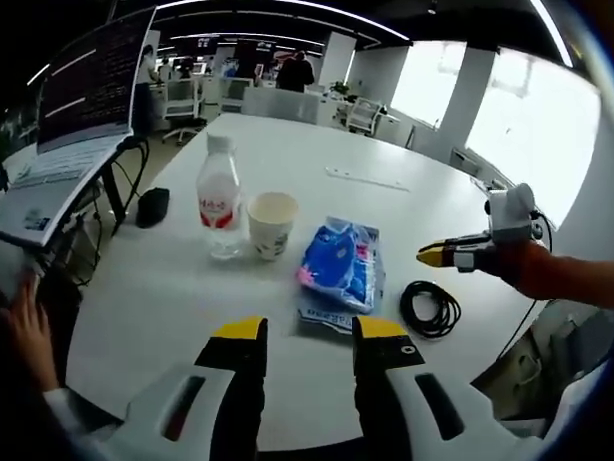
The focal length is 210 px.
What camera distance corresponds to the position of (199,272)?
0.260m

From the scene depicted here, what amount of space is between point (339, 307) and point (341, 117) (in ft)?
11.944

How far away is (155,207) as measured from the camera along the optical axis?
289 millimetres

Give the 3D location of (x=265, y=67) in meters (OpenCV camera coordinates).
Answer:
(-0.662, -2.539, 2.532)

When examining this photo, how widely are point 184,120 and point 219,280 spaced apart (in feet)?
9.950

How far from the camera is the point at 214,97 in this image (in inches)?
120.55

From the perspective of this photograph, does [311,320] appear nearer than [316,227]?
Yes

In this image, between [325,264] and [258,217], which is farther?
[325,264]

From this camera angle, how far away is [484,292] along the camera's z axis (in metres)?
0.343

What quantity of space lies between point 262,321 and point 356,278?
0.693 feet

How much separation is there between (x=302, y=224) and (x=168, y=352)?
11.85 inches

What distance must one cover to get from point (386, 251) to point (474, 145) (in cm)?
296.1

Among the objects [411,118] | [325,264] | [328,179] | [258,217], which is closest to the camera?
[258,217]

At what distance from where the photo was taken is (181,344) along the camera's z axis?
0.598 ft

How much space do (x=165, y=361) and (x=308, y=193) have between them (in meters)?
0.420

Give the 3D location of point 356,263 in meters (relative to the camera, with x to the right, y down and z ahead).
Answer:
(0.075, 0.050, 0.313)

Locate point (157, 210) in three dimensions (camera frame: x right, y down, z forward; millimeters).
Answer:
(-254, -32, 292)

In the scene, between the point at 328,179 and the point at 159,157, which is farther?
the point at 159,157

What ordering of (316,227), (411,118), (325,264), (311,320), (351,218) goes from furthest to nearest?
(411,118), (351,218), (316,227), (325,264), (311,320)

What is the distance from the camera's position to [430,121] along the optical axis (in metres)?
2.861

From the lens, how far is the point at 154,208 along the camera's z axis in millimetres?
287

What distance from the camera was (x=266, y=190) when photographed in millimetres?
445

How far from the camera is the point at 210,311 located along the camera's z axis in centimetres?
22.5
